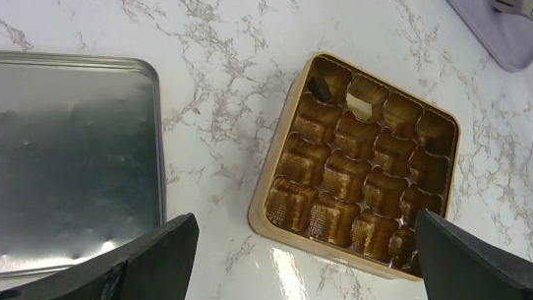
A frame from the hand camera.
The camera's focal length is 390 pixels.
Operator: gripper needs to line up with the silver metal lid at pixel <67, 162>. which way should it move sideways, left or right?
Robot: left
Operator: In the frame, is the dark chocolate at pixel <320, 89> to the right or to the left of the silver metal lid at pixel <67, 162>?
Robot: right
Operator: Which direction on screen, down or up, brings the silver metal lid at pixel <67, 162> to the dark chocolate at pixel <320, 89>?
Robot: up
